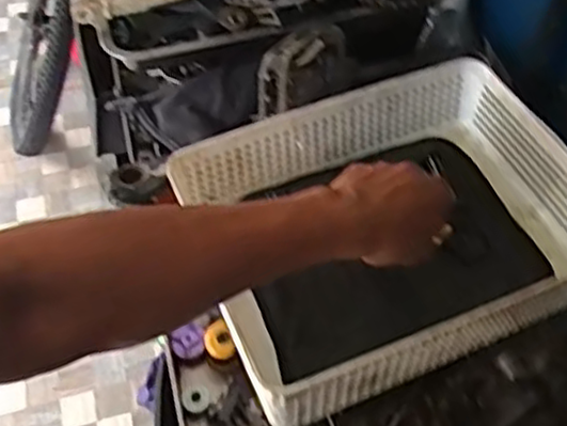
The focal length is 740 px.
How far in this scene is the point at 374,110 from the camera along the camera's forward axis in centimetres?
71.4

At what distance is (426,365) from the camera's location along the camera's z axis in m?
0.589

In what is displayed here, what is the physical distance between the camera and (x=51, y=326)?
1.347 ft

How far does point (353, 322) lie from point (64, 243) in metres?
0.296

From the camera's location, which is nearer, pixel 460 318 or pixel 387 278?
pixel 460 318

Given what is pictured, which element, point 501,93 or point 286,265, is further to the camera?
point 501,93

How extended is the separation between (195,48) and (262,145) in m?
0.153

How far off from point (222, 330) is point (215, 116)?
23.6cm

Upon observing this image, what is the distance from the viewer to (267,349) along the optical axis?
641 mm

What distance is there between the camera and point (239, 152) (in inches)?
26.92

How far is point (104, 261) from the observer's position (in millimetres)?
431

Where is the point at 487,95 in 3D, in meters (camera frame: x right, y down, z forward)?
(0.200, -0.115, 0.710)

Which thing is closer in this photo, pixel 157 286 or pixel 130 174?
pixel 157 286

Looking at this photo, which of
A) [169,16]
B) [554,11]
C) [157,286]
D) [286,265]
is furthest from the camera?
[169,16]

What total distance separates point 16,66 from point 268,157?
1534 millimetres

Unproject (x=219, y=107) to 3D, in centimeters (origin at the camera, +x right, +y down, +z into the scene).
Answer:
(-6.7, -11.2, 77.5)

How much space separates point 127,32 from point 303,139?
9.00 inches

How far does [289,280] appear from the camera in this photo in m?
0.627

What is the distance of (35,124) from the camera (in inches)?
64.27

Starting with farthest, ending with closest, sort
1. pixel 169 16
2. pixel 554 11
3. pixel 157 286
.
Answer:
1. pixel 169 16
2. pixel 554 11
3. pixel 157 286

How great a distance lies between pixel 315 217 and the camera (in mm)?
516

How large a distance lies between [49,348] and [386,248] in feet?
0.824

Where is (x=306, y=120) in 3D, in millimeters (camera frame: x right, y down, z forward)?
(22, -87, 687)
